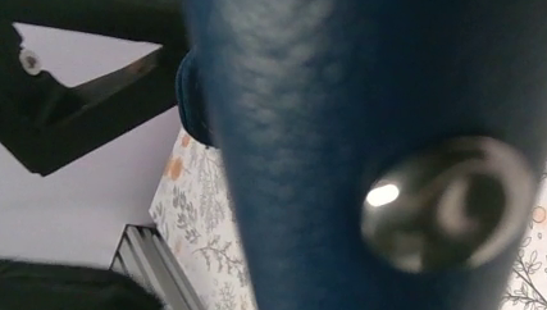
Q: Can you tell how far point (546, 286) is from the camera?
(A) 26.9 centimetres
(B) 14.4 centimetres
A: A
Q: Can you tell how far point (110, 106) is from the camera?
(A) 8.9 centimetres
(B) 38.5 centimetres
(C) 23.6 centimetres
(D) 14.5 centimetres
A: D
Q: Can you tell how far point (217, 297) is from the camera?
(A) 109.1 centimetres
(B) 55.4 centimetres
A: B
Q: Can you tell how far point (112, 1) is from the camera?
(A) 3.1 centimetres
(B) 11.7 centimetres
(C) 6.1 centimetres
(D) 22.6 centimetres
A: B
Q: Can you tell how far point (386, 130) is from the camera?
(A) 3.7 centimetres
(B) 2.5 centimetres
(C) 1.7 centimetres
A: A
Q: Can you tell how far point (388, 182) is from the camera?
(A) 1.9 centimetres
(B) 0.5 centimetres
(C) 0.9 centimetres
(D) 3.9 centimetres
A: D
